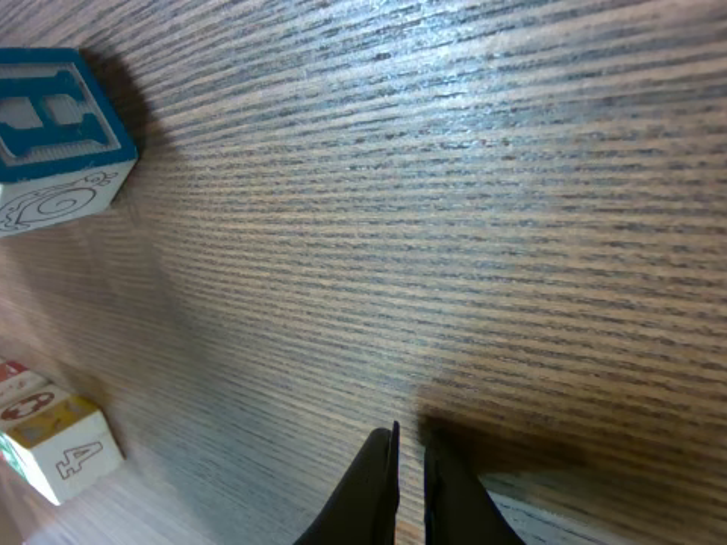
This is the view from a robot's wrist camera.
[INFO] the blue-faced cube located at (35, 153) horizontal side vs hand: left
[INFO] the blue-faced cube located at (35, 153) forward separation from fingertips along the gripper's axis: 3.0 cm
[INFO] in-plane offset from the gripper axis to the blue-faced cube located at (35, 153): left by 7.9 cm, up by 5.1 cm
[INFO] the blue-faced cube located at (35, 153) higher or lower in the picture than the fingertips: higher
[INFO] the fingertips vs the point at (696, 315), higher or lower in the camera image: lower
